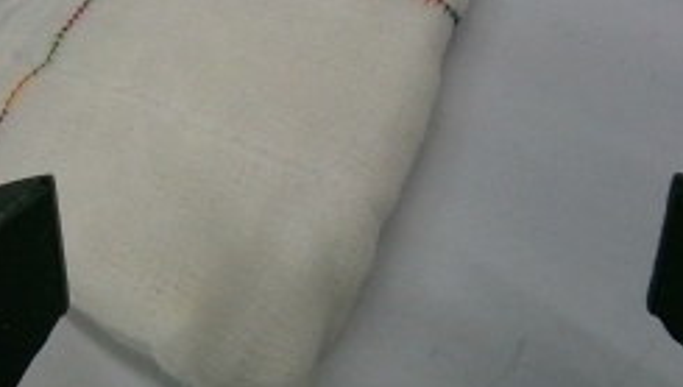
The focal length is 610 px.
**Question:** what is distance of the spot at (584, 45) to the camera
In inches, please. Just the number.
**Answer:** 6.5

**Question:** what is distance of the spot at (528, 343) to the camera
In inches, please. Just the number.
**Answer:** 5.0

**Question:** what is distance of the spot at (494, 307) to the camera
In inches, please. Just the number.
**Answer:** 5.2

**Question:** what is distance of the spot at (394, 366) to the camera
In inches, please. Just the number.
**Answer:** 5.0

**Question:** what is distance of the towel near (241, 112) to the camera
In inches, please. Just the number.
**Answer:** 5.5

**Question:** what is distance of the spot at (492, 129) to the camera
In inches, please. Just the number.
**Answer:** 6.0

